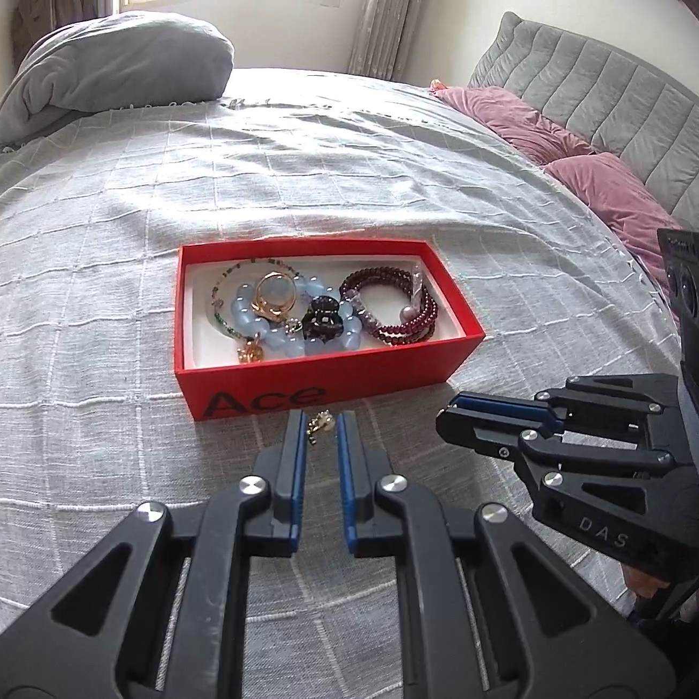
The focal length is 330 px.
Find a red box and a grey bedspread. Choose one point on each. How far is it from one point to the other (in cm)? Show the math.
Red box: at (273, 384), depth: about 16.6 cm
Grey bedspread: at (45, 413), depth: about 15.9 cm
Offset in the image plane: about 16.1 cm
Depth offset = 16.6 - 15.9 = 0.7 cm
Total distance = sqrt(offset in the image plane^2 + depth offset^2) = sqrt(16.1^2 + 0.7^2) = 16.1 cm
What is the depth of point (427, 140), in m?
0.595
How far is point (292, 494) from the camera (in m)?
0.077
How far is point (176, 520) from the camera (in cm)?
6.7
